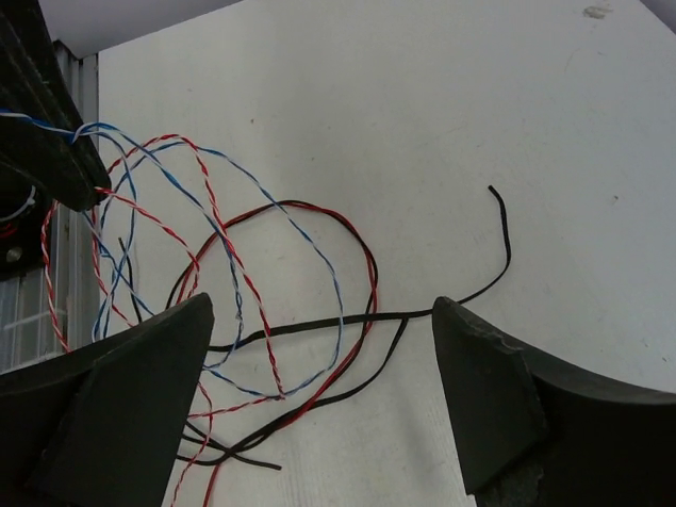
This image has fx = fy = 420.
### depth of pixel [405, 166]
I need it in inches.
The camera sees pixel [405, 166] at a depth of 17.9 inches.

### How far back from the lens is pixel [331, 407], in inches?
In this image, the depth of pixel [331, 407] is roughly 14.0 inches.

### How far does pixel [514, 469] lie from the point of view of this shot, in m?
The distance between the lens and pixel [514, 469] is 0.081 metres.

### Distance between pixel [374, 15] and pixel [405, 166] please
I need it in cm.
The direct distance between pixel [374, 15] and pixel [405, 166] works out to 26.3 centimetres.

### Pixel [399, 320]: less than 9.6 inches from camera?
no

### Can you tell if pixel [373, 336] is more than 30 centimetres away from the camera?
yes

